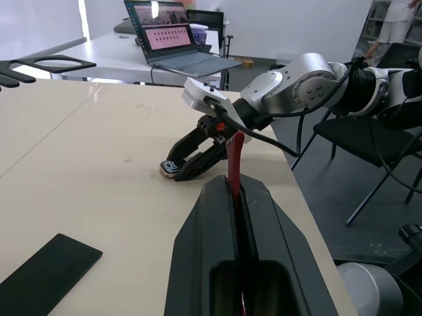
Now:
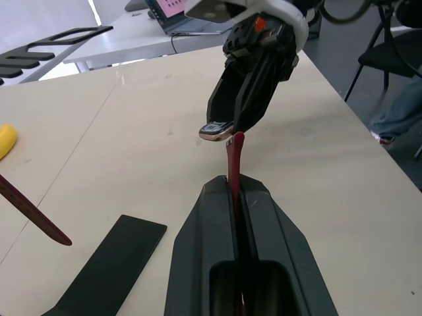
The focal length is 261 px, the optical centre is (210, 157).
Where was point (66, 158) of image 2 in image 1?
[13, 162]
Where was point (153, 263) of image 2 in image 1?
[80, 288]
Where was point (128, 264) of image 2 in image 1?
[52, 286]
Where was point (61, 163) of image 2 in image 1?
[6, 167]
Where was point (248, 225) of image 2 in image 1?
on the gripper
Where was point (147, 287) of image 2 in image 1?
[66, 313]
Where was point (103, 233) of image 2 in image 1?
[34, 249]
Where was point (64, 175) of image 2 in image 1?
[5, 180]
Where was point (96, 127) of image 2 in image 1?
[54, 138]
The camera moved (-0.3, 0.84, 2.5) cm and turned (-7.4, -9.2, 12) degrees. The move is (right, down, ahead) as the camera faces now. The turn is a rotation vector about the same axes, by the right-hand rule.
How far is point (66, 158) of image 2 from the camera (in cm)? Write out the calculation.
Same point in image 1: (13, 162)
Lens distortion: small
Corrected for the turn = (13, 162) rotated by (7.4, 9.2, -12) degrees = (74, 162)
Disparity in x = 74 − 66 = 8 px, too small to triangulate
Depth ≈ 39.0 cm
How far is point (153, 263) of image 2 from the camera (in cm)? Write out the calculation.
Same point in image 1: (80, 288)
Lens distortion: small
Corrected for the turn = (80, 288) rotated by (7.4, 9.2, -12) degrees = (157, 260)
Disparity in x = 157 − 153 = 4 px, too small to triangulate
Depth ≈ 22.8 cm
